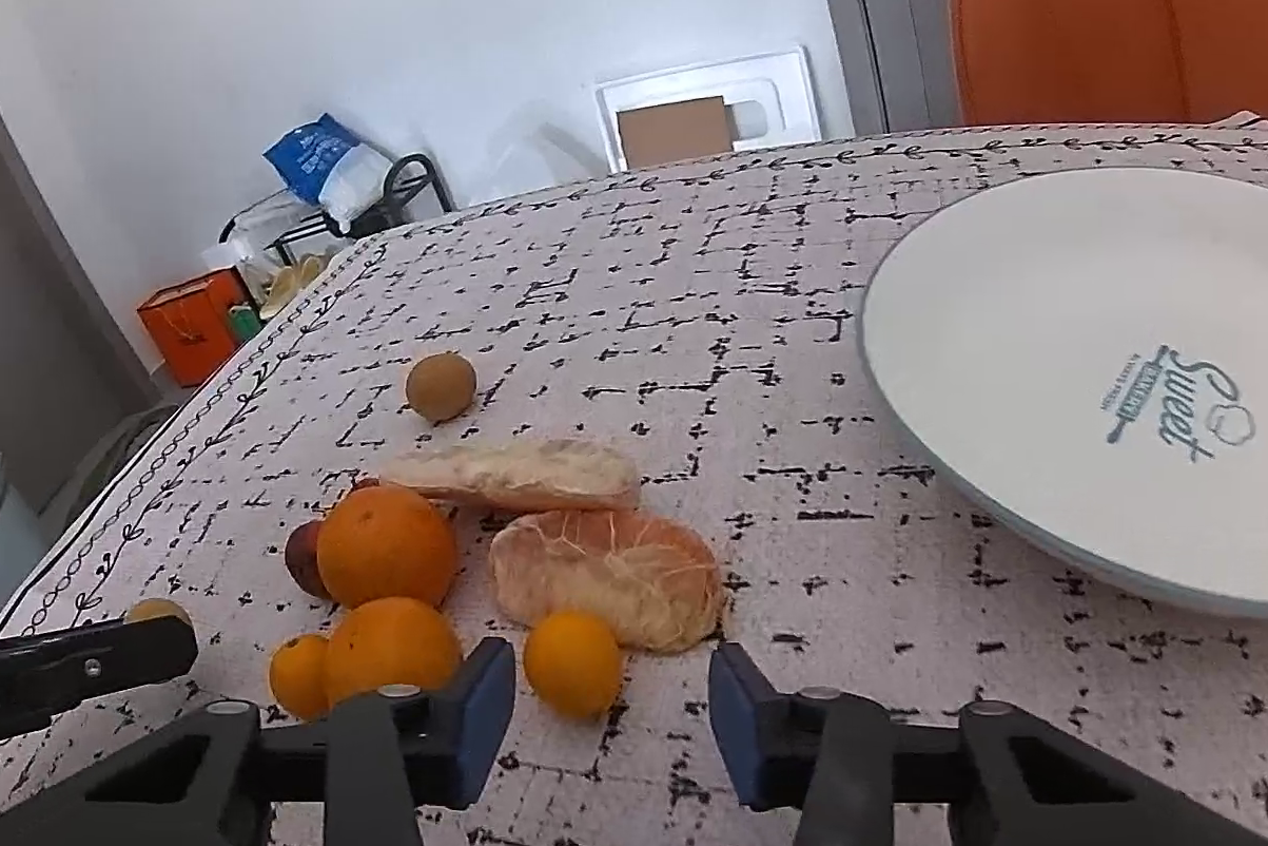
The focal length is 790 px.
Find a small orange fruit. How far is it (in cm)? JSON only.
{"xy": [572, 659], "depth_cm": 18.1}
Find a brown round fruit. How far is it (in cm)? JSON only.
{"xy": [443, 384], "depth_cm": 29.4}
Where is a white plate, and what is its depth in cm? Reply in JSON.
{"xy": [1175, 375], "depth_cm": 19.8}
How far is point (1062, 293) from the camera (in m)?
0.23
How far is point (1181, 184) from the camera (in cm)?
21.9
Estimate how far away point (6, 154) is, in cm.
182.7
